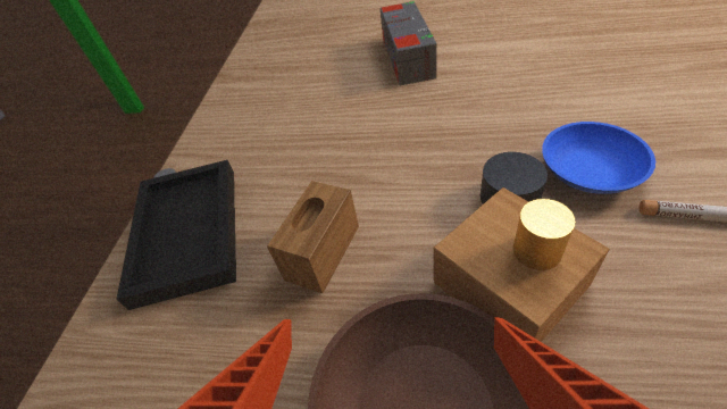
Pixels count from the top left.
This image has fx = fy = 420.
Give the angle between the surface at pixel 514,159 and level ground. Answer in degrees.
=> 0
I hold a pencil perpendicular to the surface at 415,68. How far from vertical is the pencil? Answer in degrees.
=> 90
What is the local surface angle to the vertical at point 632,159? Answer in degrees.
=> 44
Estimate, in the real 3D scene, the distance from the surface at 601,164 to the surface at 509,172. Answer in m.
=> 0.088
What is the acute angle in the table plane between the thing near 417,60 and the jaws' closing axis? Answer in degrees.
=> 82
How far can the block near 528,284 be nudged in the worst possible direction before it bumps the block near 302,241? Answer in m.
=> 0.071
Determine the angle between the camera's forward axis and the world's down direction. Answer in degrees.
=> 42
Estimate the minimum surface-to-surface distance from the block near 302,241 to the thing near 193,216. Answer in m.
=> 0.037
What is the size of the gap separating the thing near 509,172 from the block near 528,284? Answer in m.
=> 0.008
